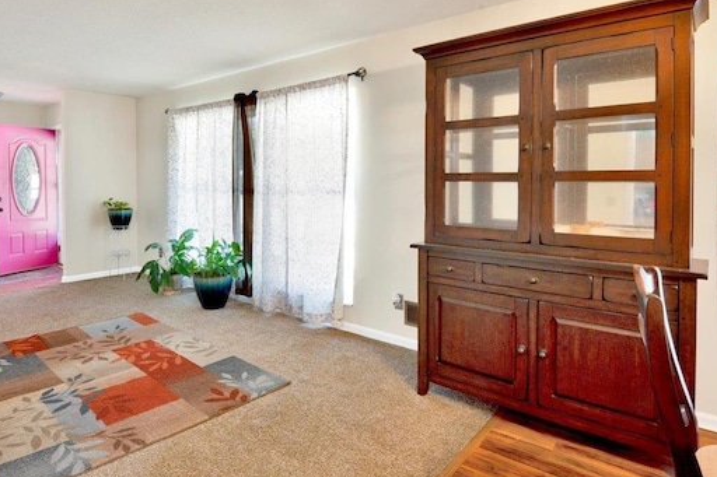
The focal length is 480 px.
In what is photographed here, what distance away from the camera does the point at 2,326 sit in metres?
4.05

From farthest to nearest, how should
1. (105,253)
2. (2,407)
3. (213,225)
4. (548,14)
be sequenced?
1. (105,253)
2. (213,225)
3. (548,14)
4. (2,407)

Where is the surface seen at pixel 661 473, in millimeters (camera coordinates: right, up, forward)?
(1316, -1026, 2145)

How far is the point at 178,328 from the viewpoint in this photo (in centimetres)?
410

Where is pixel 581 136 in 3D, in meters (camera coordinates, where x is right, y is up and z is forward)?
(1.07, 0.49, 2.36)

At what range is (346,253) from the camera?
405 centimetres

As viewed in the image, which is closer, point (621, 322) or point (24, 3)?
point (621, 322)

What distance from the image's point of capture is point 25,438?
7.41 ft

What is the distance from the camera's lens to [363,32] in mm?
3699

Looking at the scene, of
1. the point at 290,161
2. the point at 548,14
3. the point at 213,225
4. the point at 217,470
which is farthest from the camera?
the point at 213,225

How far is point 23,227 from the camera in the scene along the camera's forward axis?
6442mm

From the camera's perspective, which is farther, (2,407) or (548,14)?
(548,14)

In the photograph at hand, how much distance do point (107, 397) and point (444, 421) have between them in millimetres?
1950

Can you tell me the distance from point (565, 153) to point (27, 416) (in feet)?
10.3

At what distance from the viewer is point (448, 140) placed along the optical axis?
8.94ft

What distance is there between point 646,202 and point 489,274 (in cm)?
77

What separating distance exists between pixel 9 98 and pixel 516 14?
663cm

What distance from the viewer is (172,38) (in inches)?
149

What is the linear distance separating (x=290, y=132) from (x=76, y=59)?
2.14 metres

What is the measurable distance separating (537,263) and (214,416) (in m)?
1.87

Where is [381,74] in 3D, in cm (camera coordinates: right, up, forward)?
(17, 129, 379)

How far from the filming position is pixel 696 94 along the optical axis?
8.49ft

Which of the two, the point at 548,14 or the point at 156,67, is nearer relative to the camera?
the point at 548,14
